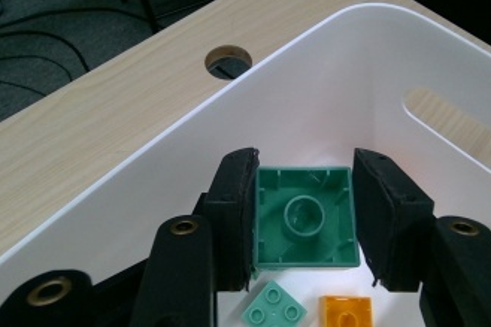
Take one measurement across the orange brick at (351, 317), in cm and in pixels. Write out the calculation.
Real span ~ 3.4 cm
Opposite edges: (320, 317), (372, 317)
Span in pixels = 372 - 320 = 52 px
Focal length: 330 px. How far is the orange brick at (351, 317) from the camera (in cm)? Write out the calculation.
Distance from the camera = focal length * real span / span in pixels = 330 * 3.4 / 52 = 21.6 cm
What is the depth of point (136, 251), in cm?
16.4
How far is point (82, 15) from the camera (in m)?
1.24
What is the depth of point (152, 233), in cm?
16.7
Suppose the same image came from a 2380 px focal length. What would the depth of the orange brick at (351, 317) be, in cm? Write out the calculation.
Distance from the camera = focal length * real span / span in pixels = 2380 * 3.4 / 52 = 155.6 cm
